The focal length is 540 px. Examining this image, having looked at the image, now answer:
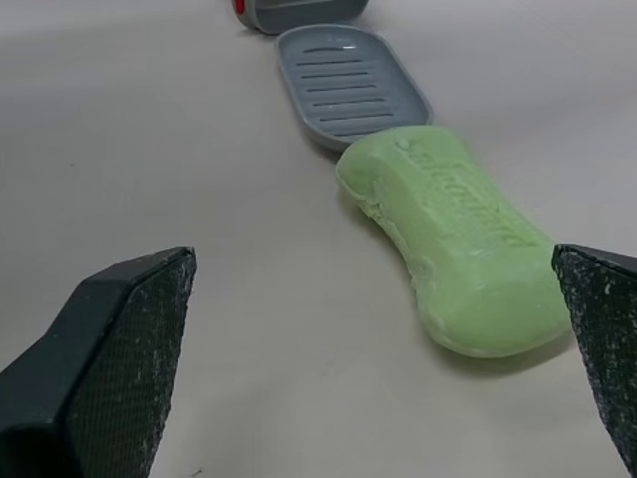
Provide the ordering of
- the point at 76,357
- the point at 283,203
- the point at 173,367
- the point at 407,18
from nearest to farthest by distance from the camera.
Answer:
the point at 76,357, the point at 173,367, the point at 283,203, the point at 407,18

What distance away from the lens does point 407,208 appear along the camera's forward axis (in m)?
0.171

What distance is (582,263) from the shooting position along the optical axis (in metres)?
0.093

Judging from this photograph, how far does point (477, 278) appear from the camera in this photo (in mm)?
147

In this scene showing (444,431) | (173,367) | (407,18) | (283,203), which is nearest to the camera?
(173,367)

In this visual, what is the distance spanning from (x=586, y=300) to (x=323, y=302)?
8.6 cm

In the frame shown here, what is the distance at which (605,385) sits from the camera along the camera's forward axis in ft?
0.282

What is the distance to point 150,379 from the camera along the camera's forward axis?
0.263 ft

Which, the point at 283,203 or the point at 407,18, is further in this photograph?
the point at 407,18

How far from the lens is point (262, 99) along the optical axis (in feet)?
0.795

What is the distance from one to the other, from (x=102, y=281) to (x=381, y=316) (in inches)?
3.95

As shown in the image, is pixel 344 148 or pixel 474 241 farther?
pixel 344 148

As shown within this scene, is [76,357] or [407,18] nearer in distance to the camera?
[76,357]

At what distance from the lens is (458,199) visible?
0.551 feet

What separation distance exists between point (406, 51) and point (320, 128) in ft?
0.258

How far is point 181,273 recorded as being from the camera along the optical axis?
0.098m

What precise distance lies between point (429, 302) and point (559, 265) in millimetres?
52

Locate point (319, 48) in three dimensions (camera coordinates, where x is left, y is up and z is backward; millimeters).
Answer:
(0, 93, -259)

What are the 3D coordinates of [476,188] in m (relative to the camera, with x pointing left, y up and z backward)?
(-0.051, 0.017, -0.173)

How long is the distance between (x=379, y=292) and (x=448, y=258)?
26mm

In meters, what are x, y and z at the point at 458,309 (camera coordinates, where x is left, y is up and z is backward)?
(-0.038, -0.019, -0.145)

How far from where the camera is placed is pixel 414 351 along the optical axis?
15.3 cm

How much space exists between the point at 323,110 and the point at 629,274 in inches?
6.72
